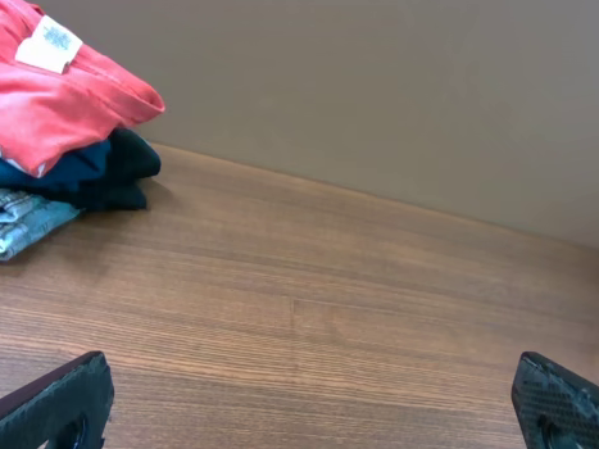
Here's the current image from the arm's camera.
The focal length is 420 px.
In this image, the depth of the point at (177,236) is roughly 42.0 centimeters.
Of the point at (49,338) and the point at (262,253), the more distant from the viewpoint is the point at (262,253).
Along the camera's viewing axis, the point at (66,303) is 31.3 centimeters out.
